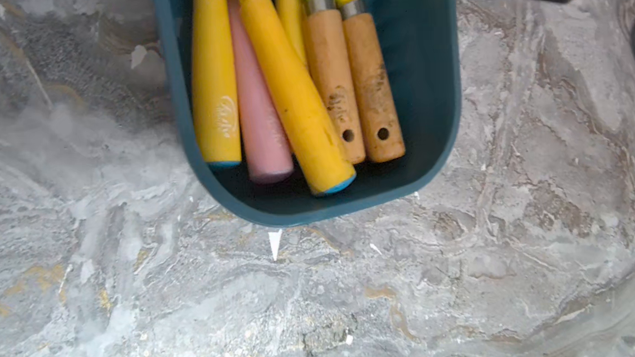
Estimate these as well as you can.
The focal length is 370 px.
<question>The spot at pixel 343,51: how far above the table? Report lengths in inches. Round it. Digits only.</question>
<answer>2</answer>
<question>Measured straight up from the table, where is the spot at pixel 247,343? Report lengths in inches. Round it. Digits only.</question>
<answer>0</answer>
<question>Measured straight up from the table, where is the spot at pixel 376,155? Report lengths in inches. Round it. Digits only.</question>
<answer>2</answer>
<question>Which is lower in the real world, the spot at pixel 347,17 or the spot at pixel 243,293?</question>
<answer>spot at pixel 243,293</answer>
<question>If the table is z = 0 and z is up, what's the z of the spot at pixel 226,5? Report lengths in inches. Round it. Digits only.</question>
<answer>1</answer>
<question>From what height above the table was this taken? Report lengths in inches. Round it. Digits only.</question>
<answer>9</answer>
